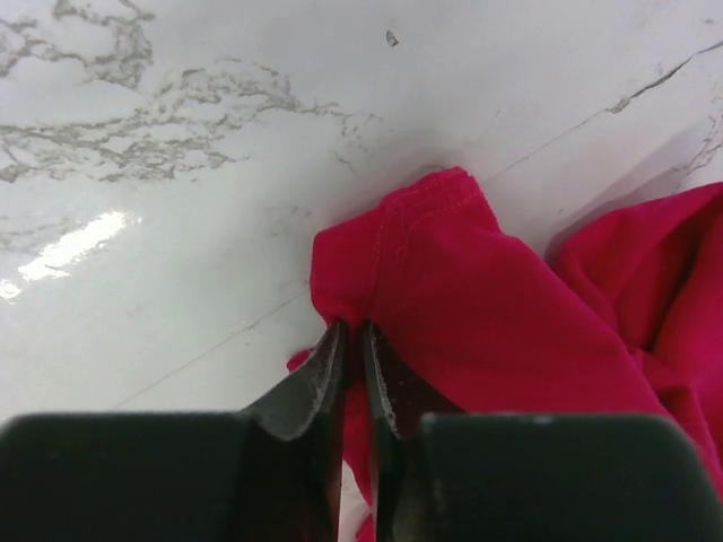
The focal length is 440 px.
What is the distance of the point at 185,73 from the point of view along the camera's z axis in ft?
0.335

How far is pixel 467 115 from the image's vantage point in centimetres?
12.9

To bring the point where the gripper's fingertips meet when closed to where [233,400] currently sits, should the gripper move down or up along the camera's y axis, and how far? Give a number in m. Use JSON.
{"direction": "down", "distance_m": 0.024}

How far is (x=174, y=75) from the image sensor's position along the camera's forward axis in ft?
0.334

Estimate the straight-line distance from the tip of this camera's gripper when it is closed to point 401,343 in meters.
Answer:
0.017

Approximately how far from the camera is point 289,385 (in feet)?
0.304

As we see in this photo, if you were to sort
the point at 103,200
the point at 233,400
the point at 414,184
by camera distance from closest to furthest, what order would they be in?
the point at 103,200
the point at 414,184
the point at 233,400

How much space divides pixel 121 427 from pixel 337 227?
0.101 meters

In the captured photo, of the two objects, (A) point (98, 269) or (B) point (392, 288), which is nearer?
(A) point (98, 269)

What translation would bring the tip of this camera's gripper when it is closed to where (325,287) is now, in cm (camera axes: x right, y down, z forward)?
(-0.9, -1.6, -0.8)

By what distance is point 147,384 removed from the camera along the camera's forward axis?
0.140 metres

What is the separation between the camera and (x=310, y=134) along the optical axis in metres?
0.118

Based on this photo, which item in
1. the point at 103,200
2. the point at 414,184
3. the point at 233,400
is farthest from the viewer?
the point at 233,400

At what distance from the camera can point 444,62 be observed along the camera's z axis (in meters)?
0.119

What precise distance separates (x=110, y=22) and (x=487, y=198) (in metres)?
0.112

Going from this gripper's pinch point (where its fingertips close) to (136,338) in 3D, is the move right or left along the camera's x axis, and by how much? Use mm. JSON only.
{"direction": "left", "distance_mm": 65}

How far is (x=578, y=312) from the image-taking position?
0.452 feet

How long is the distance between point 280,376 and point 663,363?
13.5 cm

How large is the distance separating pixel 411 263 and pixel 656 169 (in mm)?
104

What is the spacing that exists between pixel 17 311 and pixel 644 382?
18.7 cm

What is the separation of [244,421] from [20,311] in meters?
0.113

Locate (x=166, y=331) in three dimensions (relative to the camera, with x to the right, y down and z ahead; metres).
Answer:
(-0.058, 0.018, 0.133)

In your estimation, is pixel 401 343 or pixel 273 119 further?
pixel 401 343

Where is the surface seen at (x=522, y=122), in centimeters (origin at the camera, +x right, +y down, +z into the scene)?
(5.0, -4.6, 13.6)

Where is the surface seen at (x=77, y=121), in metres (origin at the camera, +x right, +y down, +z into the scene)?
(-0.065, -0.035, 0.100)

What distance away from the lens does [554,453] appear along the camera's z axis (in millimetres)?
32
